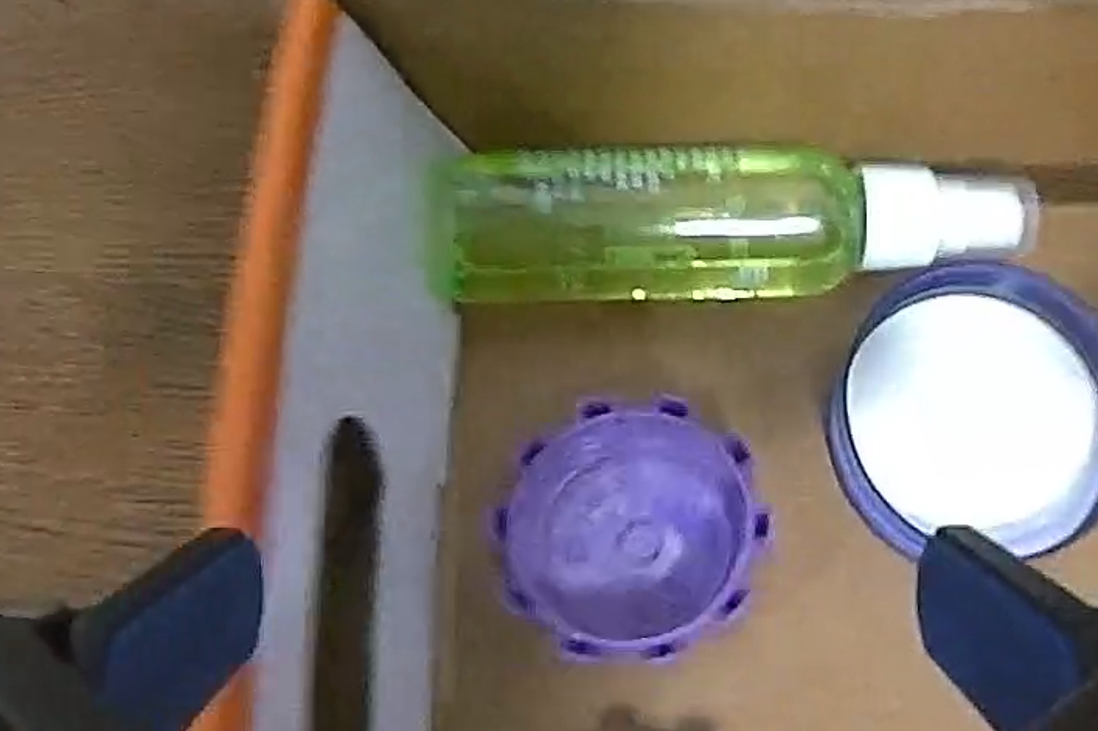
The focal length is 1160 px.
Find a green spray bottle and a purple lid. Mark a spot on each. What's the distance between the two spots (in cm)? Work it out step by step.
Green spray bottle: pixel (648, 225), depth: about 24.1 cm
Purple lid: pixel (625, 543), depth: about 21.7 cm
Offset across the image: about 6.2 cm
Depth offset = 24.1 - 21.7 = 2.4 cm
Total distance = sqrt(offset across the image^2 + depth offset^2) = sqrt(6.2^2 + 2.4^2) = 6.6 cm
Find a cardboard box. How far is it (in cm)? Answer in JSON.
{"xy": [912, 64], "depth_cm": 23.7}
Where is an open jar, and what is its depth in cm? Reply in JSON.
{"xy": [972, 412], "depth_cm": 24.0}
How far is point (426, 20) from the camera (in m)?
0.23
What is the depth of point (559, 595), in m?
0.21
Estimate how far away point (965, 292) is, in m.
0.25
